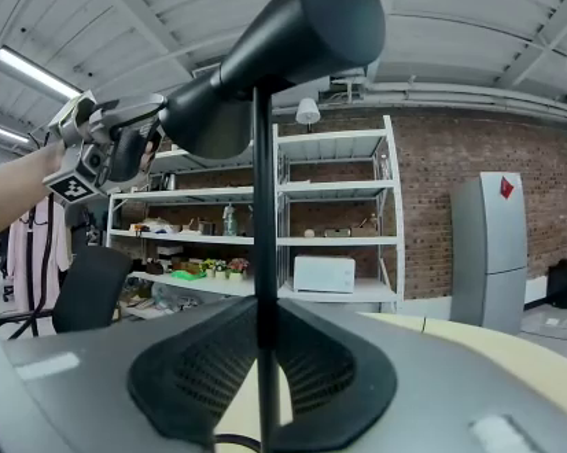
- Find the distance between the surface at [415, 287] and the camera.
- around 1.94 m
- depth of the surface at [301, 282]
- around 1.53 m
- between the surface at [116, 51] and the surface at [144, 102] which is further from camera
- the surface at [116, 51]
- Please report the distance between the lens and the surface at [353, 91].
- around 1.92 m
